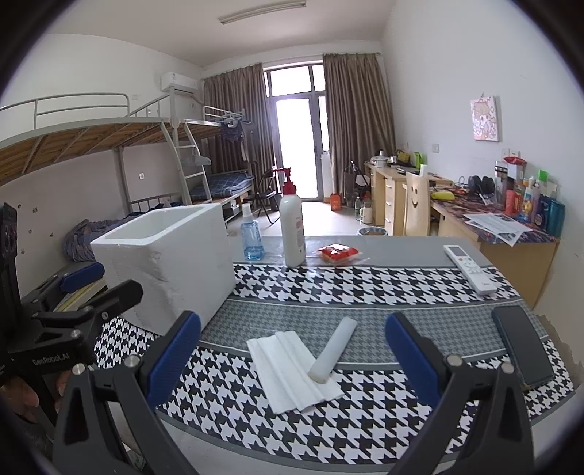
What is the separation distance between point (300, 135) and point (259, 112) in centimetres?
85.1

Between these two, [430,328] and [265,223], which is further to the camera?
[265,223]

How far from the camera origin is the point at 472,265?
0.347m

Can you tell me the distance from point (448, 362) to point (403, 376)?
0.191 meters

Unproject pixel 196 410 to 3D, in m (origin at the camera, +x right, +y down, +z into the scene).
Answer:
(-0.107, 0.181, 0.185)

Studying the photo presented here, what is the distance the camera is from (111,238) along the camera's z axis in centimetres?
28.7

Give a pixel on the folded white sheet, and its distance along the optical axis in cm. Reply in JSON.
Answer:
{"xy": [292, 372], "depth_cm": 22.6}

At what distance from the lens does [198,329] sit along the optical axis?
0.338 feet

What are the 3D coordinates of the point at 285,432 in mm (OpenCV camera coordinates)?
(-7, 179, 165)

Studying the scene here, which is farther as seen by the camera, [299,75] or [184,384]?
[299,75]

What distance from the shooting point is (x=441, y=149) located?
1.612 metres

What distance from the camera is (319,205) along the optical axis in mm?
3824

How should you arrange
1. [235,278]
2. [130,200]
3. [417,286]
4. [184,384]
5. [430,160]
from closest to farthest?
[184,384], [417,286], [235,278], [430,160], [130,200]

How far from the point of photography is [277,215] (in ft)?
11.359

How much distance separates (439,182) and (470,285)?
5.241ft

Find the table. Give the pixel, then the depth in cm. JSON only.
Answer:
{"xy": [365, 420], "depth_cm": 16.6}

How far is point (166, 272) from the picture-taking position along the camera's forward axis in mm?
238

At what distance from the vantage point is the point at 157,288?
0.778 feet

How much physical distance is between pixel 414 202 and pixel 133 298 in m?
1.290
